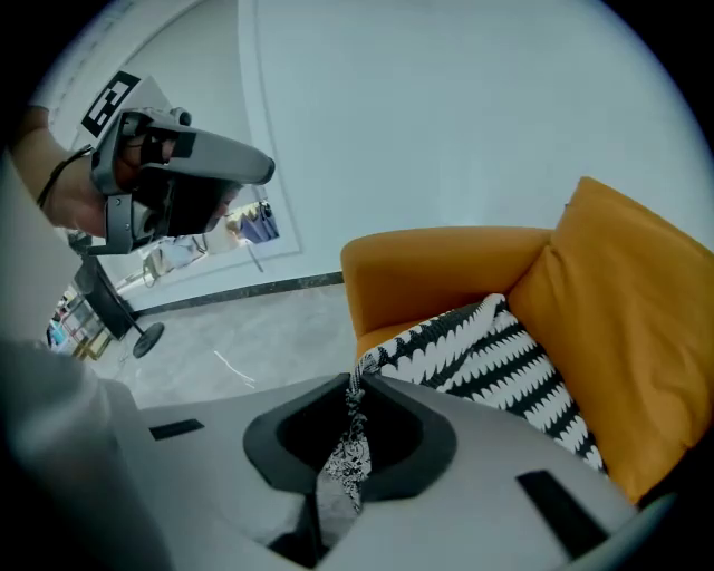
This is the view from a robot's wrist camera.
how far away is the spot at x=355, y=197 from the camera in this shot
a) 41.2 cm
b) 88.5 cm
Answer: b) 88.5 cm
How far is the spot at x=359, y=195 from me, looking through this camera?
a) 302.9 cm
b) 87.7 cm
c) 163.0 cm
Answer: b) 87.7 cm
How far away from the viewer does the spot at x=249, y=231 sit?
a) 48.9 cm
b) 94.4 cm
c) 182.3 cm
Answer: b) 94.4 cm
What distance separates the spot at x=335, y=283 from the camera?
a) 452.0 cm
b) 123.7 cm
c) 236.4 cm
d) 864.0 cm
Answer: b) 123.7 cm
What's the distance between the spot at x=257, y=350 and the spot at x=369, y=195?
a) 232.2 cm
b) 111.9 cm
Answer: b) 111.9 cm
